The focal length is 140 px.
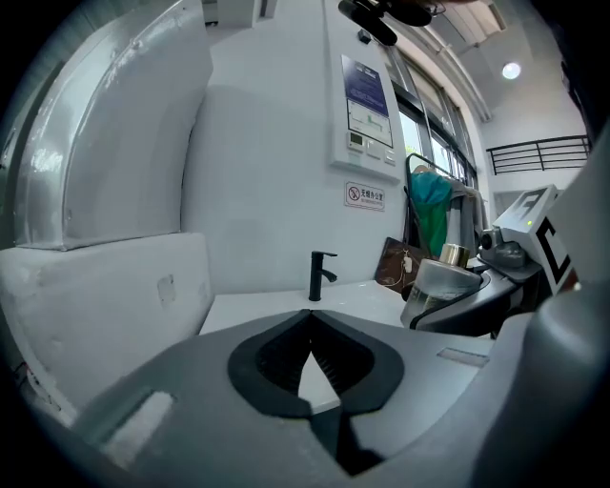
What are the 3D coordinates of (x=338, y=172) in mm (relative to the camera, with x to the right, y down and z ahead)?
(147, -304, 598)

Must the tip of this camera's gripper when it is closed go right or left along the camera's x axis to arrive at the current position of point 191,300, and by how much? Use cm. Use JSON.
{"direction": "left", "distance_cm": 31.2}

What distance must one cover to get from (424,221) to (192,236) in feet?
3.652

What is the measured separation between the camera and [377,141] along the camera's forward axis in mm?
604

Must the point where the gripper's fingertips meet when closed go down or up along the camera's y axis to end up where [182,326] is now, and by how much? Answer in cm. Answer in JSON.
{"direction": "down", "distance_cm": 14.2}

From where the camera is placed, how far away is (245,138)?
461 millimetres

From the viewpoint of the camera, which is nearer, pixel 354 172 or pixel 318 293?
pixel 318 293

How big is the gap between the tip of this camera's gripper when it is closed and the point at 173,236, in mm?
348

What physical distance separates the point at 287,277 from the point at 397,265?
0.535 metres

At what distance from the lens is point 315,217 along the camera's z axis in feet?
1.899

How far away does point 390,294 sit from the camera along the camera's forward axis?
1.781ft

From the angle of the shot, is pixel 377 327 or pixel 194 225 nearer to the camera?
pixel 377 327

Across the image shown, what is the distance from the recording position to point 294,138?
1.711 ft

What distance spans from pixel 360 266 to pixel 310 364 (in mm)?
521

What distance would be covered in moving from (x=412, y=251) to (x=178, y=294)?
35.90 inches

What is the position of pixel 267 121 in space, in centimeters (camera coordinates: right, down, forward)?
(-15.7, -48.9, 47.8)

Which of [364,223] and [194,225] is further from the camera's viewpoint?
[364,223]

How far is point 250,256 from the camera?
1.671 ft

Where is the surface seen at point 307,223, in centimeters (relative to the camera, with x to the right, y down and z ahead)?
(0.6, -7.1, 57.0)

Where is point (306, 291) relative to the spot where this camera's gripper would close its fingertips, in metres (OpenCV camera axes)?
(-0.005, 0.148, 0.451)

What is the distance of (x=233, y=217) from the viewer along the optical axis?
1.570 ft

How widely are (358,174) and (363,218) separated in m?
0.213

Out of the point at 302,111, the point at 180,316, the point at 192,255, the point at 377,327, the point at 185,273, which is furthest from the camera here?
the point at 302,111

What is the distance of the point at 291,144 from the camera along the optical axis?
521 mm

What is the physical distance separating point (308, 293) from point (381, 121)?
968 millimetres

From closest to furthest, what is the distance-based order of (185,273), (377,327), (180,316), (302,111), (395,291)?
(377,327) < (180,316) < (185,273) < (302,111) < (395,291)

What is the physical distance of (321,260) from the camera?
1.607 feet
